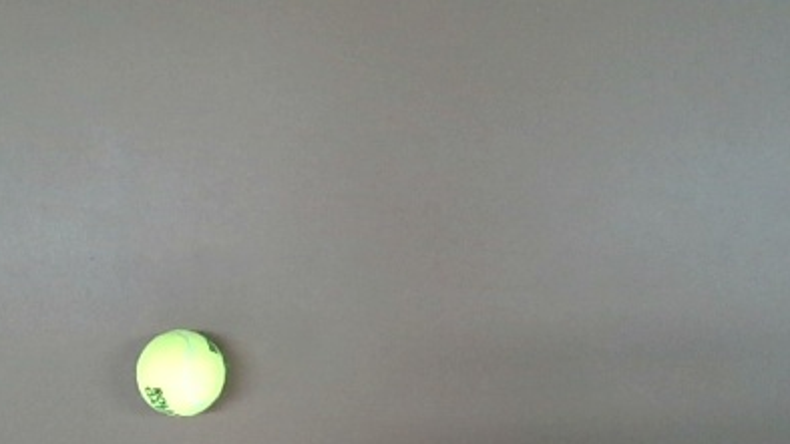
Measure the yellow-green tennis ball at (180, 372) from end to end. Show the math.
True size ≈ 6.6 cm
Edges: (137, 372), (224, 372)
Apparent size = 224 − 137 = 87 px
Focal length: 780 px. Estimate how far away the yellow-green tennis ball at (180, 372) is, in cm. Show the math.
Distance from the camera = focal length × true size / apparent size = 780 × 6.6 / 87 = 59.2 cm
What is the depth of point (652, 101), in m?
0.635
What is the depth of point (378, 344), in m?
0.646
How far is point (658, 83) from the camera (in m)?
0.634
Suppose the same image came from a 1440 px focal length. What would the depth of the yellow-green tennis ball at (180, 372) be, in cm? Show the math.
Distance from the camera = focal length × true size / apparent size = 1440 × 6.6 / 87 = 109.2 cm
